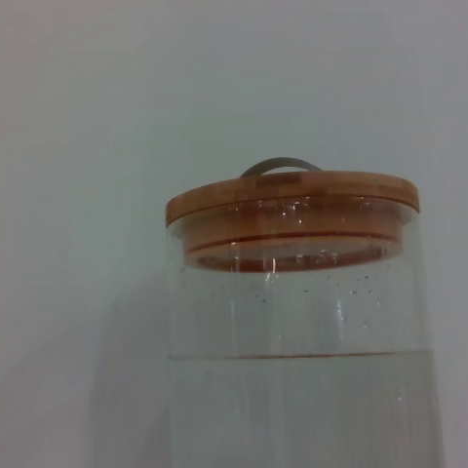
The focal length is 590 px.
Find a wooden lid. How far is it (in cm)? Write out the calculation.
Pixel: (322, 182)
Edges: (168, 202), (416, 188)
Span in pixels = √((416 − 168)² + (202 − 188)²) = 248 px
Actual span ≈ 13.5 cm
Distance from the camera = focal length × actual span ÷ span in pixels = 590 × 13.5 ÷ 248 = 32.1 cm
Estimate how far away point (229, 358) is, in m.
0.321
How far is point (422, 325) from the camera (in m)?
0.533
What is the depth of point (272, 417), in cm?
31.2
